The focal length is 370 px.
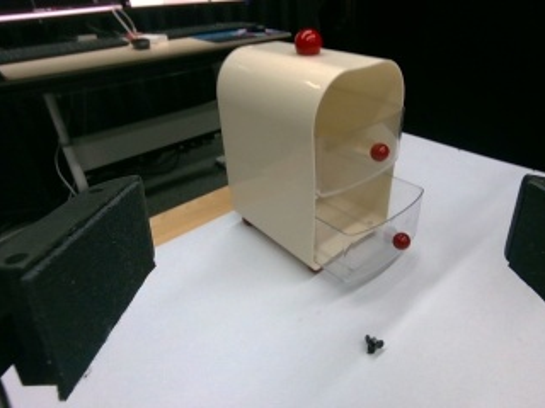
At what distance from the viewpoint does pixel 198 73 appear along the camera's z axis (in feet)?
7.290

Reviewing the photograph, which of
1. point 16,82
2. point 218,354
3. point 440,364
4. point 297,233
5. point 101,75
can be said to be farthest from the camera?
point 101,75

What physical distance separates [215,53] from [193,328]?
3.929ft

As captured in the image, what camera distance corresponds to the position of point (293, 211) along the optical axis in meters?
0.375

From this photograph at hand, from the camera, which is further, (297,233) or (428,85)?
(428,85)

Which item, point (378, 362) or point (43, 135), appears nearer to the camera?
point (378, 362)

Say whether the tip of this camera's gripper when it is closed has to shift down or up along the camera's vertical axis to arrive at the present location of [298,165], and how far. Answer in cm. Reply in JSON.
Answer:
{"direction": "up", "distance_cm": 3.7}

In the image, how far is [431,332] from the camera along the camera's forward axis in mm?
325

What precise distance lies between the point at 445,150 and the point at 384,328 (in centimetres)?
44.4

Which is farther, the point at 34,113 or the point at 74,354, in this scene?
the point at 34,113

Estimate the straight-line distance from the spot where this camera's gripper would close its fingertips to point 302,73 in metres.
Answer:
0.238

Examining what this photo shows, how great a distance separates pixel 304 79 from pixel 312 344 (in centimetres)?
23.4

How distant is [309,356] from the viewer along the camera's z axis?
0.320 metres

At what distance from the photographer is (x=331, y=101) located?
43.8cm

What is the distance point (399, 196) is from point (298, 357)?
0.207 meters

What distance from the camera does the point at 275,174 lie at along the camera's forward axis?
0.376 meters

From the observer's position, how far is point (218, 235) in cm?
47.9

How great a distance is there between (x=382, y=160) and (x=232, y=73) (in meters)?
0.176

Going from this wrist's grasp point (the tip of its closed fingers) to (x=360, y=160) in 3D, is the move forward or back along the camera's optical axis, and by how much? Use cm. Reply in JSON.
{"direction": "forward", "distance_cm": 22.9}

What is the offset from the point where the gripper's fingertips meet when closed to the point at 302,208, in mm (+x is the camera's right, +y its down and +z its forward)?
(10, 2, 249)

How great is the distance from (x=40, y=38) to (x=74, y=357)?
186.1 cm

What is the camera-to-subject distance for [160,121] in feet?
6.280

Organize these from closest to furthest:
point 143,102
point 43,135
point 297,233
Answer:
point 297,233 < point 43,135 < point 143,102

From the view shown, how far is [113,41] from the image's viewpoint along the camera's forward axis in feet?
4.741

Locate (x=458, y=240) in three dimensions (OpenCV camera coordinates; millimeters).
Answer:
(228, 45, 433)

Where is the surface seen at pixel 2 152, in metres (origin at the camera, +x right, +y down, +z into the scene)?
(-1.093, -0.212, 1.592)

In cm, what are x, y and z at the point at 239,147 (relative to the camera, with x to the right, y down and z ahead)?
(-3.6, -6.3, 41.4)
